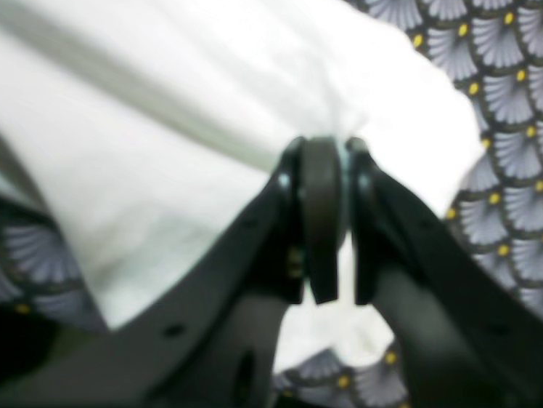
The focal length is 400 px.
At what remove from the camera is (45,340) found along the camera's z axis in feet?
0.577

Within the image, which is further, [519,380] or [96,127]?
[96,127]

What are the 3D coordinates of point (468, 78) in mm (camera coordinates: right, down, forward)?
(98, -63, 184)

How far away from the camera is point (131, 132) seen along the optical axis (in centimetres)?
15.2

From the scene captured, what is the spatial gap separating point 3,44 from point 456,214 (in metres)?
0.196

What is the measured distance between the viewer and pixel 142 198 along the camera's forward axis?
0.151 metres

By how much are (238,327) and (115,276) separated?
0.324 feet

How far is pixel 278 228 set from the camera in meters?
0.088

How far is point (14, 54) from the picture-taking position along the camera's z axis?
0.144 meters

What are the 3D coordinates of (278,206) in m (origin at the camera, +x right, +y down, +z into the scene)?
(0.002, 0.000, 0.090)

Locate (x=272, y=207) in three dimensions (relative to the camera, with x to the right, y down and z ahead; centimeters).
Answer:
(0.1, 0.1, 8.9)

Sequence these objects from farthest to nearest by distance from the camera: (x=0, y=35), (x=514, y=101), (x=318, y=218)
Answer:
1. (x=514, y=101)
2. (x=0, y=35)
3. (x=318, y=218)

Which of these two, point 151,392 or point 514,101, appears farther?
point 514,101

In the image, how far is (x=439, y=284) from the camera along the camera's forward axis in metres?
0.063

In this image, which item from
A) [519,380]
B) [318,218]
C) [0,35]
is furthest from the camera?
[0,35]

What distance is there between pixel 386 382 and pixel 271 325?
13.9 cm

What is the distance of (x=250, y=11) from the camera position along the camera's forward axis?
0.151 meters

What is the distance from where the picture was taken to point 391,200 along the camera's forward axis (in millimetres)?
87

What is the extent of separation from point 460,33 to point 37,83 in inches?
6.97

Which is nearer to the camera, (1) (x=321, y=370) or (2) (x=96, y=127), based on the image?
(2) (x=96, y=127)

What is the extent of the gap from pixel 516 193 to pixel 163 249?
0.175 m

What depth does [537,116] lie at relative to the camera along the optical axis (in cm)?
19.1

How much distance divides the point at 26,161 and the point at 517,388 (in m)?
0.154
